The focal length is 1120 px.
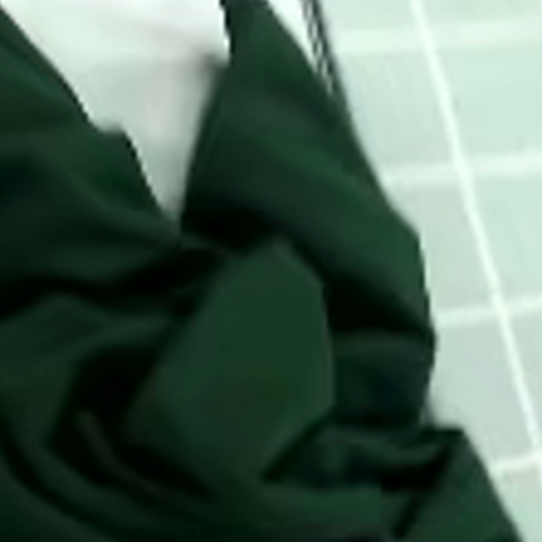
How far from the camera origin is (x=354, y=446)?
32.8 cm

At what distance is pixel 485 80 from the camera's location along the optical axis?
0.418 m

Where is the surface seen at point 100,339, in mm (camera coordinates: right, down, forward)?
(-48, 19, 312)

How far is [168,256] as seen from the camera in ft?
1.090

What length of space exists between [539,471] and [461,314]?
0.189ft

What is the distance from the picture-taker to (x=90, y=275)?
322 millimetres

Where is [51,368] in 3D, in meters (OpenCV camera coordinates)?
(-0.060, 0.027, 0.304)

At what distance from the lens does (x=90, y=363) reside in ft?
1.015

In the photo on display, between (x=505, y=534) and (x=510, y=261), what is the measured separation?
0.104 metres

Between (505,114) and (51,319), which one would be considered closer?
(51,319)

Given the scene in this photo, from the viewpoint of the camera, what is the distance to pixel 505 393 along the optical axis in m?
0.383

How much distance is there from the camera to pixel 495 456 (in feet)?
1.226

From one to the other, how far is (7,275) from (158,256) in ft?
0.147

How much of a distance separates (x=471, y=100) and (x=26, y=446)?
0.211 metres

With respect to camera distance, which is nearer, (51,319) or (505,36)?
(51,319)

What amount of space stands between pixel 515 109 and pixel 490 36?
2.9 centimetres

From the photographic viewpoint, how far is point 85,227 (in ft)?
1.062

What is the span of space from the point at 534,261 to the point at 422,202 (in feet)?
0.147

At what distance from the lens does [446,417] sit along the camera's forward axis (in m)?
0.373

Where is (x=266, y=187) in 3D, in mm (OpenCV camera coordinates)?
(-2, -26, 352)
